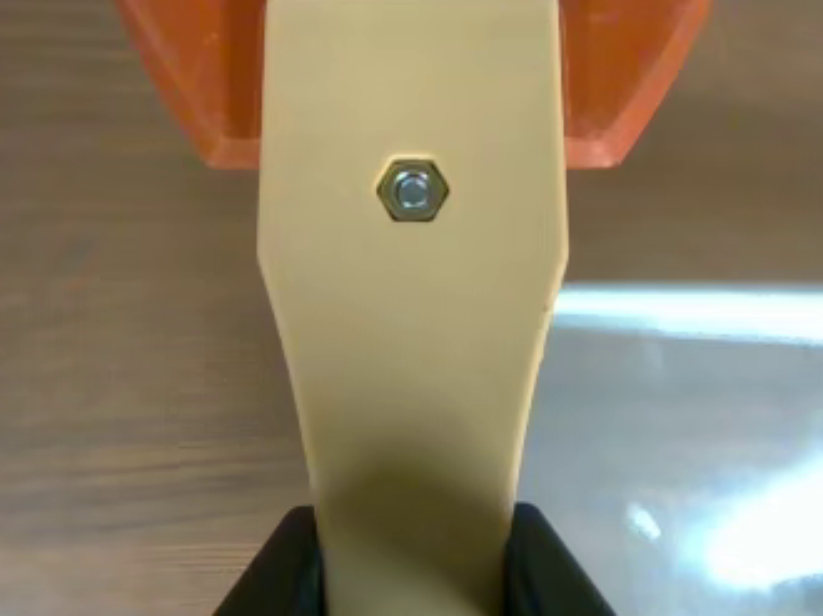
Compute the x-y correction (end-effector frame, no approach) needed to point the gripper at the wooden handle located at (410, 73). [inches] Just the number. Count right and down as positive.
[+0, -2]
